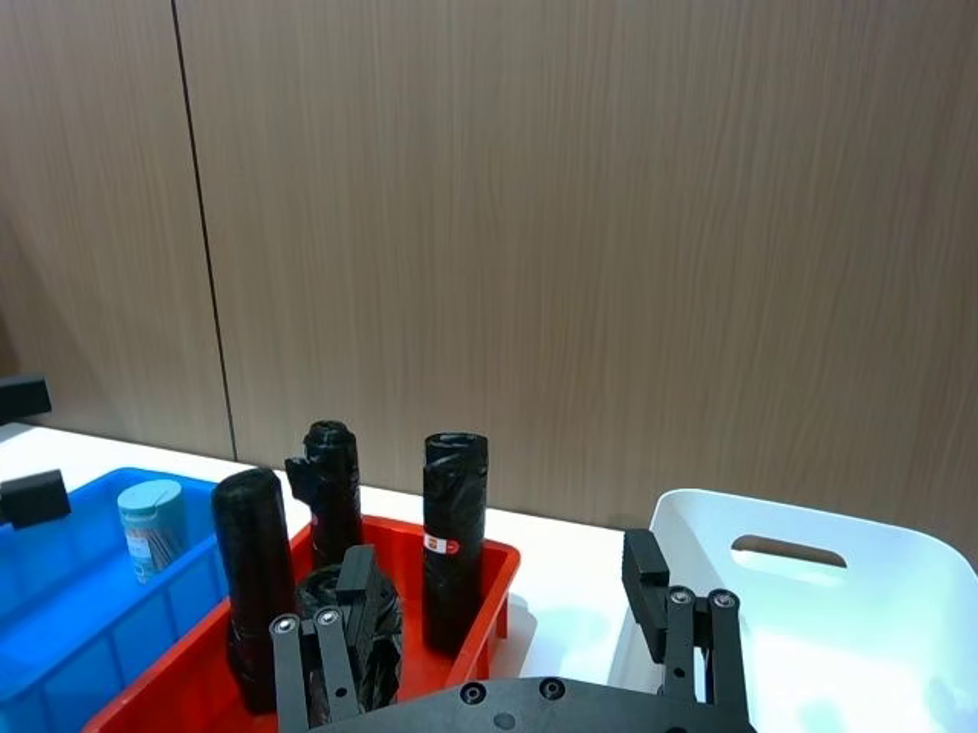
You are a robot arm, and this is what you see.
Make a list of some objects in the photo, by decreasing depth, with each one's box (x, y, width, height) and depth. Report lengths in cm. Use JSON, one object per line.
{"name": "blue plastic bin", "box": [0, 469, 228, 264], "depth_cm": 47.7}
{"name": "black plastic bag roll", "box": [286, 420, 76, 148], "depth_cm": 44.4}
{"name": "white plastic bin", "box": [610, 490, 368, 243], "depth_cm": 42.8}
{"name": "black plastic bag roll", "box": [423, 432, 64, 223], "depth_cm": 41.6}
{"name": "red plastic bin", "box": [84, 516, 436, 217], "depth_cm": 36.8}
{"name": "black plastic bag roll", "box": [211, 469, 82, 246], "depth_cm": 36.2}
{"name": "black plastic bag roll", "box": [295, 565, 108, 160], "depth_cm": 24.1}

